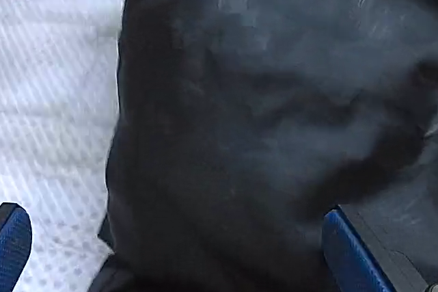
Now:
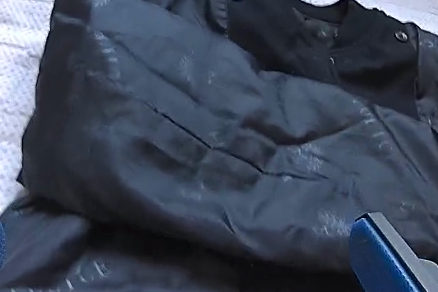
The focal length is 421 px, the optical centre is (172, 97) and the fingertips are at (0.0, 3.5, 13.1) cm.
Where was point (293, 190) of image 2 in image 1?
out of view
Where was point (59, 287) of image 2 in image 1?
out of view
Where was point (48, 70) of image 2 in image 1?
[138, 49]
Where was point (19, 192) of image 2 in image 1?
[105, 256]
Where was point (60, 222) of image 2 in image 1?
out of view
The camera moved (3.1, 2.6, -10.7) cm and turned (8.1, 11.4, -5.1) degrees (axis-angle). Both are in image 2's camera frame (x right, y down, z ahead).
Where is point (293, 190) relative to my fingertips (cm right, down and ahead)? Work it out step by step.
In image 1: out of view, so can't triangulate
Estimated depth ~ 25.8 cm
Right of the camera ~ 7.8 cm
Down from the camera ~ 6.0 cm
Offset = (right, down, depth) - fingertips = (7.8, 6.0, 25.8) - (0.0, 3.5, 13.1) = (7.8, 2.5, 12.7) cm
Between the fingers? no
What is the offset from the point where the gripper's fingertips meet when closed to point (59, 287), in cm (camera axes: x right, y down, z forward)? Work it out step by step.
In image 1: out of view, so can't triangulate
Estimated depth ~ 19.8 cm
Right of the camera ~ -5.9 cm
Down from the camera ~ 9.9 cm
Offset = (right, down, depth) - fingertips = (-5.9, 9.9, 19.8) - (0.0, 3.5, 13.1) = (-5.9, 6.4, 6.7) cm
Between the fingers? no
